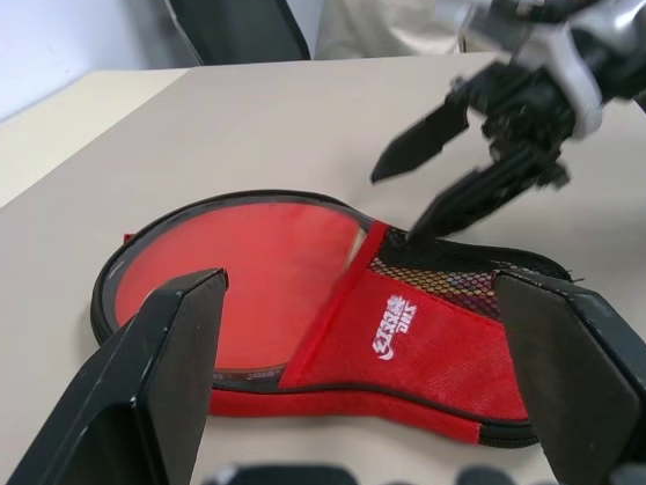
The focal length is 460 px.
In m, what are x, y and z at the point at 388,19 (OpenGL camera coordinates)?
(0.117, 0.399, -0.812)

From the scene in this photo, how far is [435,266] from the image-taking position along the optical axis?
26.0 centimetres

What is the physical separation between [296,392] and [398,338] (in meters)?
0.05

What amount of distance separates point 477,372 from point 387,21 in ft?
2.51

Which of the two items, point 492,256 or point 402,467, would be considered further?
point 492,256

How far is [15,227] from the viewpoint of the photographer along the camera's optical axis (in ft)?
1.27

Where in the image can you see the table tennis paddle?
(242,278)

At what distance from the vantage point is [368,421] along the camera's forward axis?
0.21m

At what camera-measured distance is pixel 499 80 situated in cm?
23.5

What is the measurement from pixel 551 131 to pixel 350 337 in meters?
0.14

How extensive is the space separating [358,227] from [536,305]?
226 mm

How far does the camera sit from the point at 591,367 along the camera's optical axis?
2.66 inches

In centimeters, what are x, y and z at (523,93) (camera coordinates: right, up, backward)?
(10.0, 7.5, -22.6)

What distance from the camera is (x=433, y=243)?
0.27 m

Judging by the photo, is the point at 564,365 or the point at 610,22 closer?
the point at 564,365

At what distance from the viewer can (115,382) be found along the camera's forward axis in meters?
0.06

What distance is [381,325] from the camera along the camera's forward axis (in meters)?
0.22

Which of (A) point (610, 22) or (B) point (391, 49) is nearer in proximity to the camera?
(A) point (610, 22)
